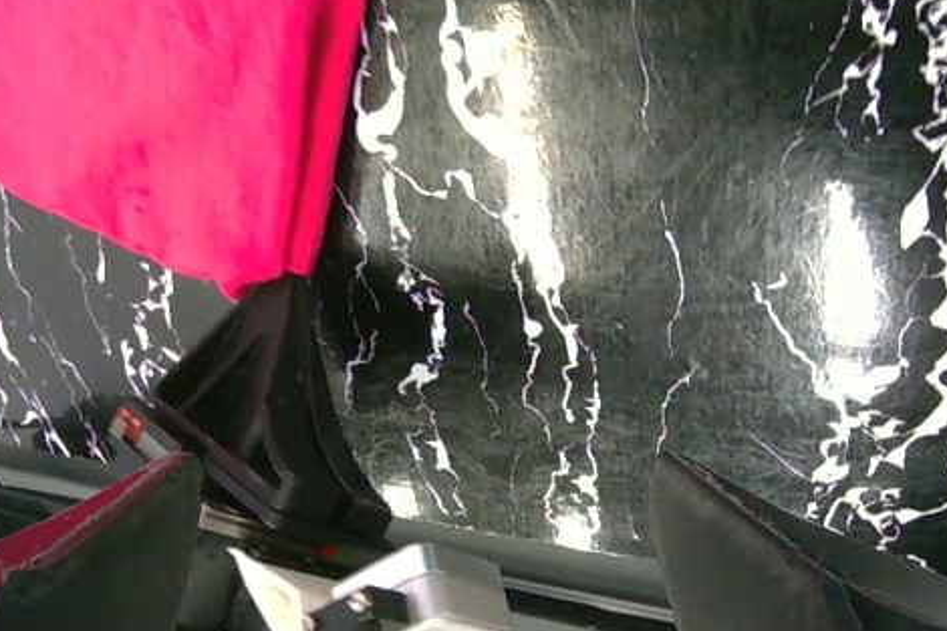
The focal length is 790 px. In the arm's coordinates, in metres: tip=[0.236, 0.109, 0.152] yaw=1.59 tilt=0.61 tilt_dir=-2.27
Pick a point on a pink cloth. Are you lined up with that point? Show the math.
Pink cloth: pixel (125, 47)
Where the gripper would land, going straight down: (629, 245)
Error right in the image ≈ -0.181 m
Error up in the image ≈ 0.059 m
Image right, in the arm's axes = (cos(yaw), sin(yaw)) = (cos(1.59), sin(1.59)) = (-0.019, 1.000)
Image up, in the arm's axes = (-sin(yaw), cos(yaw)) = (-1.000, -0.019)
Move = error right × image right + error up × image up = -0.181 × (-0.019, 1.000) + 0.059 × (-1.000, -0.019) = (-0.056, -0.182) m
New position = tip + move = (0.236, 0.109) + (-0.056, -0.182) = (0.180, -0.073) m
Length of the move = √((-0.056)² + (-0.182)²) = 0.190 m
Lined up (within 0.02 m)? 0.190 ≥ 0.02, so no
